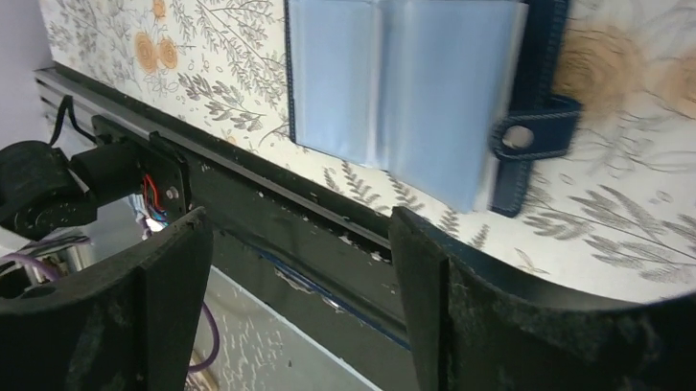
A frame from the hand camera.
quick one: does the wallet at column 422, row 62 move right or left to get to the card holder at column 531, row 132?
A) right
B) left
A) right
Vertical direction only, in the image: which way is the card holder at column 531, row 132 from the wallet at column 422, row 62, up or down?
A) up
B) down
B) down
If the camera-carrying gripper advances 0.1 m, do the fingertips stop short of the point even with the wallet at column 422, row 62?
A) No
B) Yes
A) No
